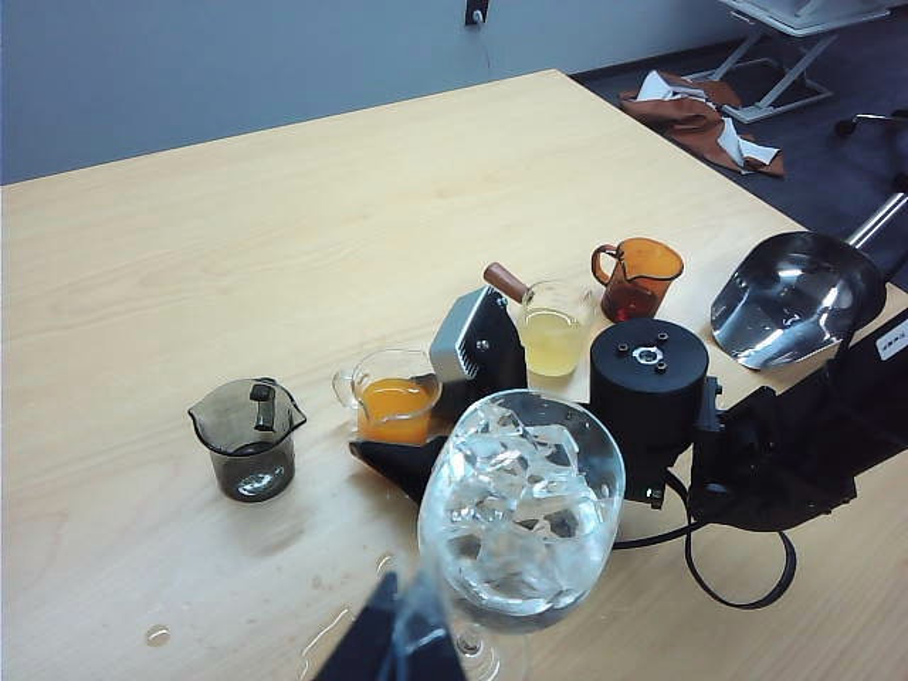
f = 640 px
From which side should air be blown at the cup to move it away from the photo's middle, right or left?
Left

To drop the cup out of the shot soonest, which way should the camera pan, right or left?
Left

